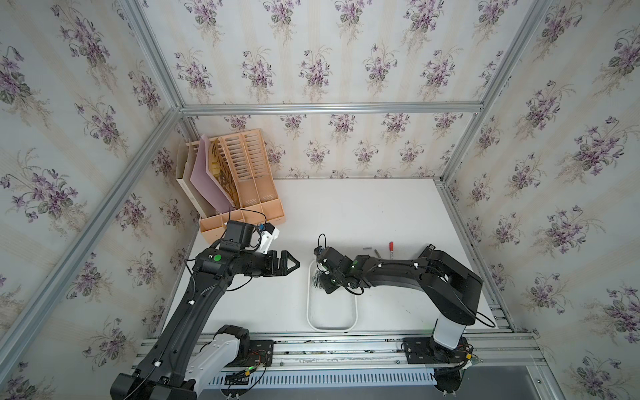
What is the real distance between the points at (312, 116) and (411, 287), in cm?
77.4
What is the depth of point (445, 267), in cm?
52.2
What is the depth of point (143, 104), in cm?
78.7
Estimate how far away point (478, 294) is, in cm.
48.2
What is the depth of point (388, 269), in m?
0.57
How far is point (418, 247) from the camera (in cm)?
98.0
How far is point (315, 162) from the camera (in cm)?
120.5
